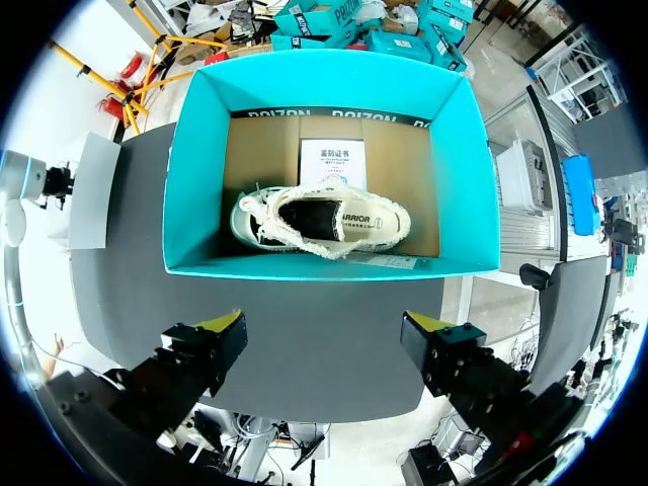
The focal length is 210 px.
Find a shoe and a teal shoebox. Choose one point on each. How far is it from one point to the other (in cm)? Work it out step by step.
Shoe: pixel (329, 218), depth ~ 27.4 cm
Teal shoebox: pixel (226, 90), depth ~ 25.6 cm
Difference across the image ~ 27.4 cm
Depth difference = 27.4 - 25.6 = 1.8 cm
Distance = sqrt(difference across the image**2 + depth difference**2) = sqrt(27.4**2 + 1.8**2) = 27.5 cm
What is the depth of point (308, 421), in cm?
35.5
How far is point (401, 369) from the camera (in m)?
0.354
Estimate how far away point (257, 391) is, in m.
0.352
